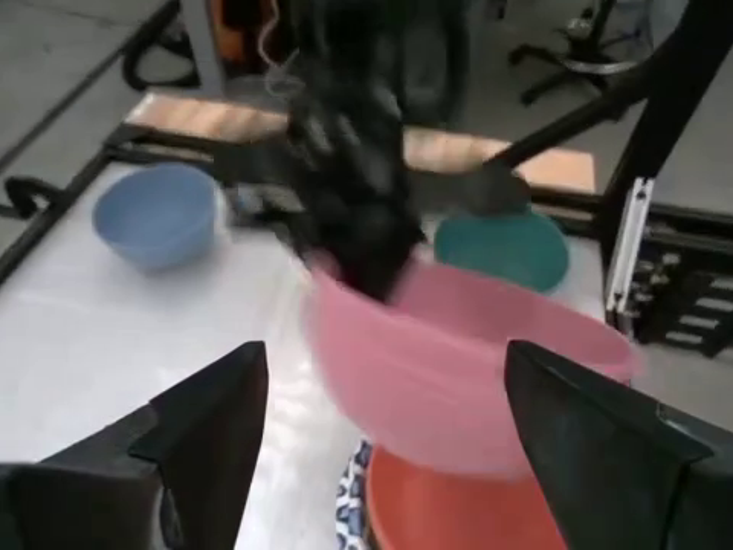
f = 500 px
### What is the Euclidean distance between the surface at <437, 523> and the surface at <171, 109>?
Approximately 796mm.

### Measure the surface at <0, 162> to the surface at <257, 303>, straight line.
2239mm

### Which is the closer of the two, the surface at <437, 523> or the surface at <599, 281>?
I'd say the surface at <437, 523>.

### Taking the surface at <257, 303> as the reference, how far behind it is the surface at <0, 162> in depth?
It's 1545mm farther away.

